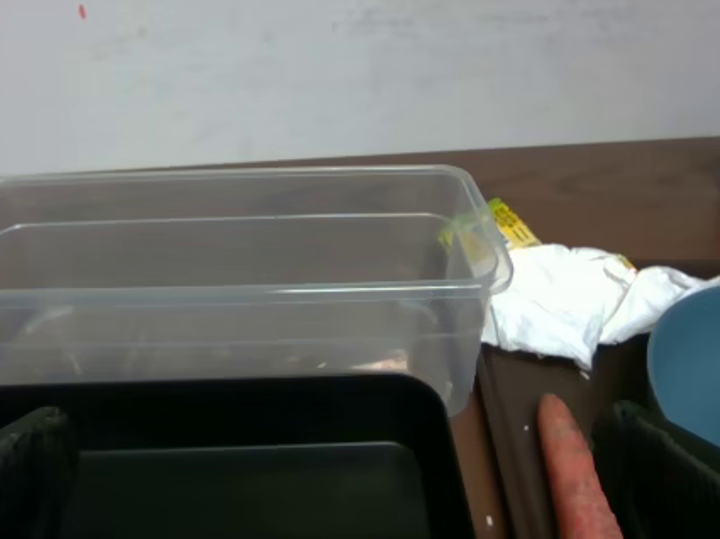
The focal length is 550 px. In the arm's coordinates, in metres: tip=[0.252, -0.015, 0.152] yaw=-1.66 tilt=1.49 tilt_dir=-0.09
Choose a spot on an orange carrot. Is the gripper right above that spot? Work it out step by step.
Orange carrot: at (587, 517)
Going straight down, the gripper lands: below the image
Gap right in the image ≈ 0.103 m
Gap up in the image ≈ 0.070 m
Image right, in the arm's axes = (cos(yaw), sin(yaw)) = (cos(-1.66), sin(-1.66)) = (-0.089, -0.996)
Image up, in the arm's axes = (-sin(yaw), cos(yaw)) = (0.996, -0.089)
Move = gap right × image right + gap up × image up = 0.103 × (-0.089, -0.996) + 0.070 × (0.996, -0.089) = (0.061, -0.109) m
Goal = tip + move = (0.252, -0.015) + (0.061, -0.109) = (0.313, -0.124) m
Distance to move = √(0.061² + (-0.109)²) = 0.125 m
Lined up (within 0.02 m)? 0.125 ≥ 0.02, so no
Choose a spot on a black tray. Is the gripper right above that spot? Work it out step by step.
Black tray: at (248, 460)
Going straight down, the gripper lands: below the image
Gap right in the image ≈ -0.046 m
Gap up in the image ≈ 0.117 m
Image right, in the arm's axes = (cos(yaw), sin(yaw)) = (cos(-1.66), sin(-1.66)) = (-0.089, -0.996)
Image up, in the arm's axes = (-sin(yaw), cos(yaw)) = (0.996, -0.089)
Move = gap right × image right + gap up × image up = -0.046 × (-0.089, -0.996) + 0.117 × (0.996, -0.089) = (0.121, 0.035) m
Goal = tip + move = (0.252, -0.015) + (0.121, 0.035) = (0.373, 0.020) m
Distance to move = √(0.121² + 0.035²) = 0.126 m
Lined up (within 0.02 m)? 0.126 ≥ 0.02, so no
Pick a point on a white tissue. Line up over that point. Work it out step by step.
White tissue: at (578, 304)
Going straight down, the gripper lands: below the image
Gap right in the image ≈ 0.146 m
Gap up in the image ≈ 0.200 m
Image right, in the arm's axes = (cos(yaw), sin(yaw)) = (cos(-1.66), sin(-1.66)) = (-0.089, -0.996)
Image up, in the arm's axes = (-sin(yaw), cos(yaw)) = (0.996, -0.089)
Move = gap right × image right + gap up × image up = 0.146 × (-0.089, -0.996) + 0.200 × (0.996, -0.089) = (0.186, -0.163) m
Goal = tip + move = (0.252, -0.015) + (0.186, -0.163) = (0.438, -0.178) m
Distance to move = √(0.186² + (-0.163)²) = 0.247 m
Lined up to begin with (within 0.02 m)? 0.247 ≥ 0.02, so no
